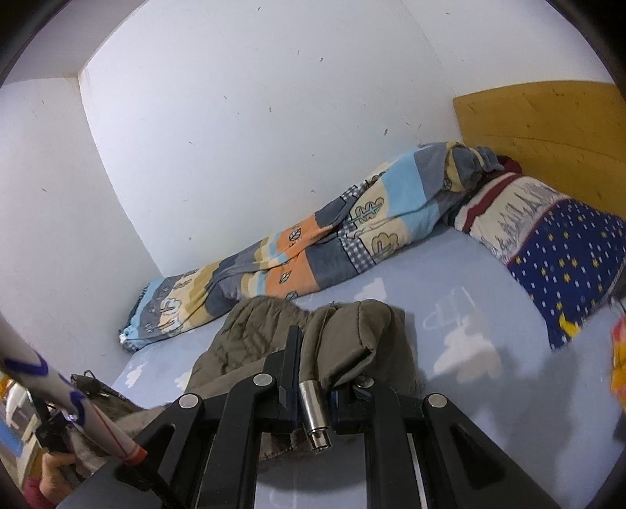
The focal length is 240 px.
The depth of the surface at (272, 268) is 79 cm.
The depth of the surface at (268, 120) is 93 cm.
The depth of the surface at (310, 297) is 71 cm.
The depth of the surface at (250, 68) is 80 cm.
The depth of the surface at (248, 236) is 120 cm.
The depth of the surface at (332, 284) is 70 cm.
